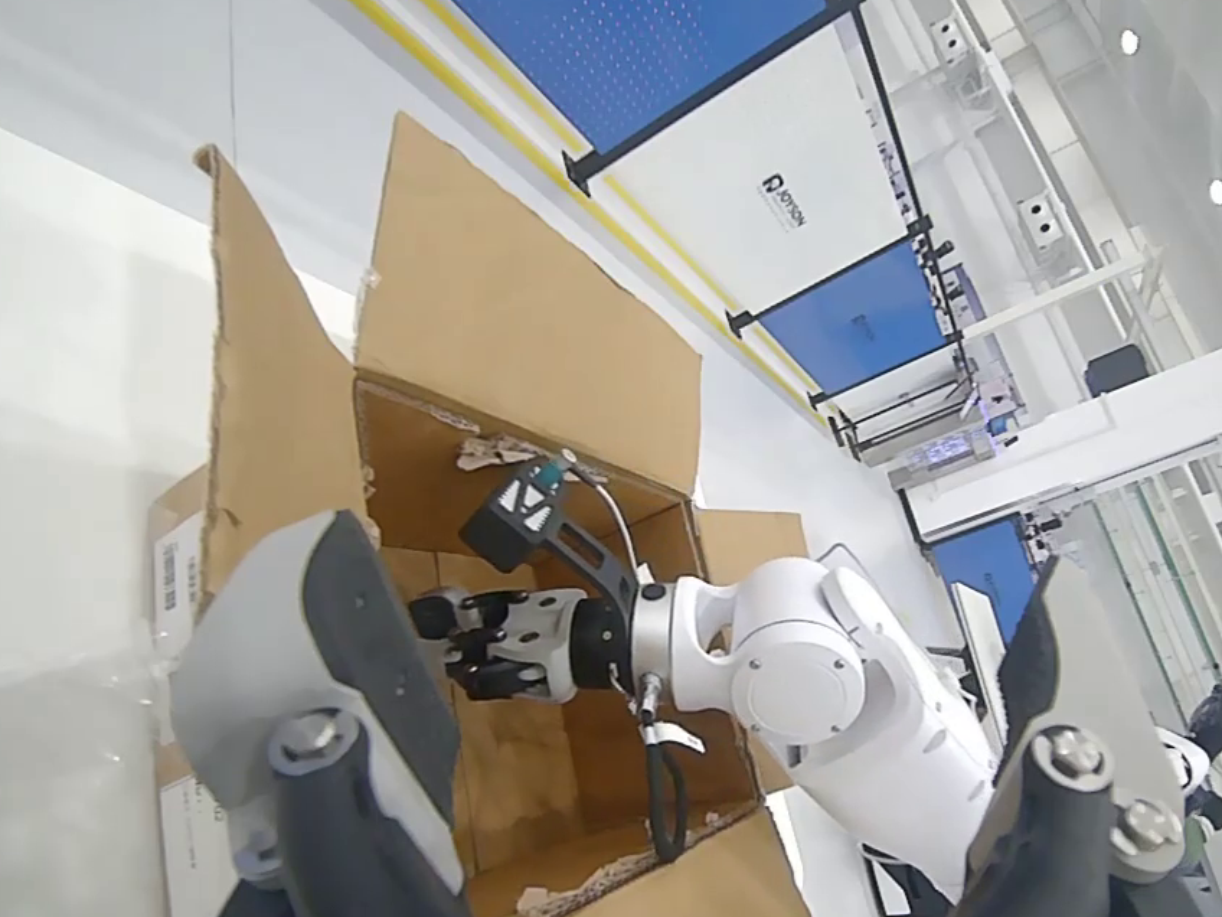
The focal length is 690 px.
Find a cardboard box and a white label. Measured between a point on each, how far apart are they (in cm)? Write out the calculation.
Cardboard box: pixel (492, 328), depth ~ 35.5 cm
White label: pixel (177, 555), depth ~ 34.1 cm
Difference across the image ~ 19.8 cm
Depth difference = 35.5 - 34.1 = 1.4 cm
Total distance = sqrt(difference across the image**2 + depth difference**2) = sqrt(19.8**2 + 1.4**2) = 19.8 cm
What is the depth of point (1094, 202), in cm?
661.7
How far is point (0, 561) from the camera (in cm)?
28.3
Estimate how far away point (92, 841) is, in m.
0.280
